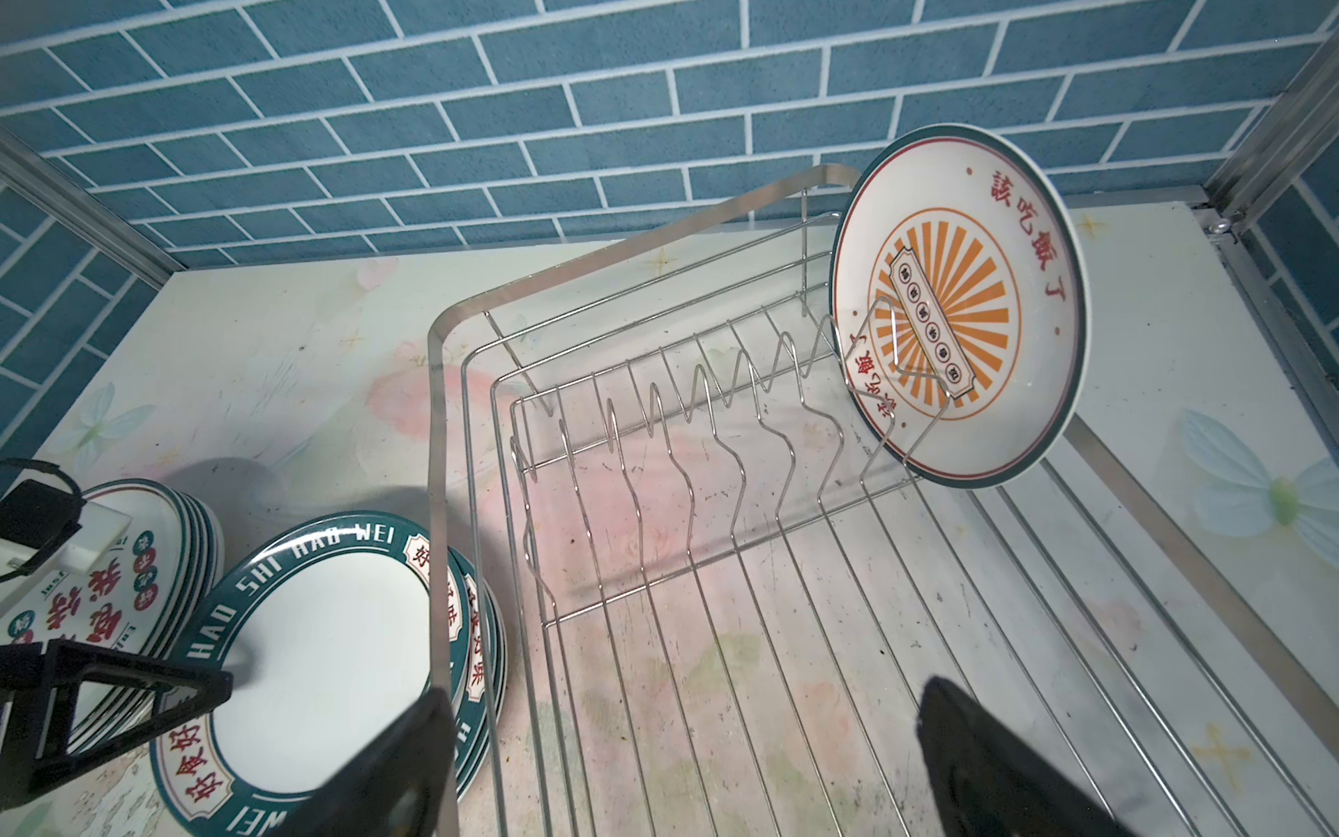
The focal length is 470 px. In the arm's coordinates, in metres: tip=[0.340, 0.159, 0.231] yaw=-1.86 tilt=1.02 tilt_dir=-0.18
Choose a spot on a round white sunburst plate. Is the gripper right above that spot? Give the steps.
Round white sunburst plate: at (955, 234)
Where the gripper would land: (741, 729)
Offset right in the image ≈ 0.132 m
Offset up in the image ≈ 0.200 m
Image right, in the arm's axes = (cos(yaw), sin(yaw)) = (cos(-1.86), sin(-1.86)) = (-0.285, -0.958)
Image up, in the arm's axes = (-sin(yaw), cos(yaw)) = (0.958, -0.285)
Move = offset right × image right + offset up × image up = 0.132 × (-0.285, -0.958) + 0.200 × (0.958, -0.285) = (0.154, -0.183) m
Target = tip + move = (0.340, 0.159) + (0.154, -0.183) = (0.494, -0.024) m
Distance to move = √(0.154² + (-0.183)²) = 0.239 m
Lined up (within 0.02 m)? 0.239 ≥ 0.02, so no
